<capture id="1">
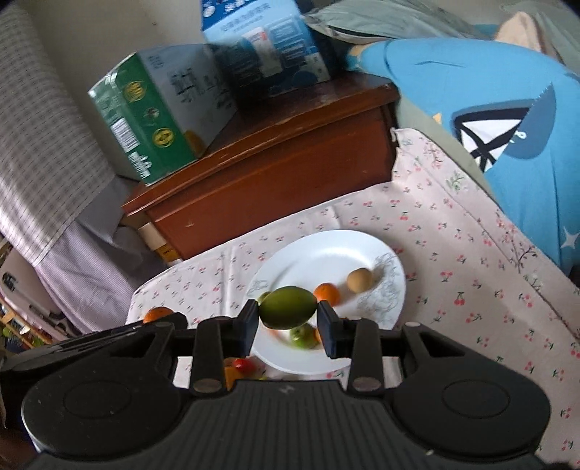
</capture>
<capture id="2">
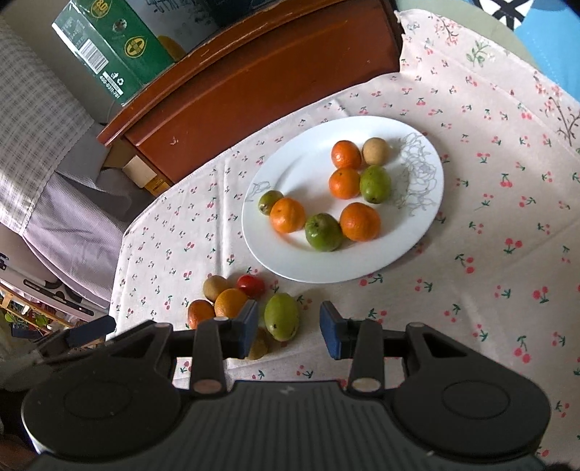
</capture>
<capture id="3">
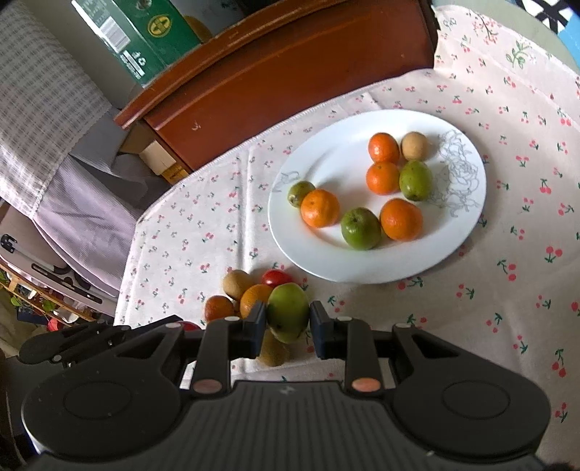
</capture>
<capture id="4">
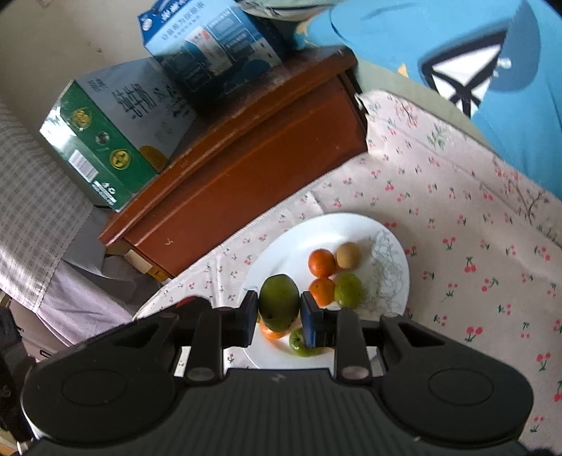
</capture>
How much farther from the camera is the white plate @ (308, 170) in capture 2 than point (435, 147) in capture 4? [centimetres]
6.0 centimetres
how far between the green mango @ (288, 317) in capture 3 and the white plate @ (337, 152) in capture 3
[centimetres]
20.3 centimetres
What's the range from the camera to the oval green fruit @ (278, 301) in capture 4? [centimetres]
13.3 centimetres
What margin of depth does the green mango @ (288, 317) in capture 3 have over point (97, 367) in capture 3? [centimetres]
7.9 centimetres
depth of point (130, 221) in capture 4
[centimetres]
36.2 centimetres
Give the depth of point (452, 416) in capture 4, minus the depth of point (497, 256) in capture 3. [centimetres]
-11.1 centimetres
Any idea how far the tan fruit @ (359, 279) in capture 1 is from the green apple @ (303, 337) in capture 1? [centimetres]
8.9 centimetres
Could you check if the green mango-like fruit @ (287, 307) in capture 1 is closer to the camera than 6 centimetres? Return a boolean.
false
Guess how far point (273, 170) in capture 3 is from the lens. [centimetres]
31.9 centimetres
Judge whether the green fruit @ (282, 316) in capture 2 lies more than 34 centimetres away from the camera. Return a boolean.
false
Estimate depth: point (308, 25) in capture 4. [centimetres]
33.1 centimetres
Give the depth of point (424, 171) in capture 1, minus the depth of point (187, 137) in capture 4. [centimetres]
-8.2 centimetres
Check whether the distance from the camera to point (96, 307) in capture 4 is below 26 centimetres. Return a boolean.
false
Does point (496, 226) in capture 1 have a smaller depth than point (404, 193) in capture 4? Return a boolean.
true
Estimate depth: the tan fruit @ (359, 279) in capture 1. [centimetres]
28.8 centimetres
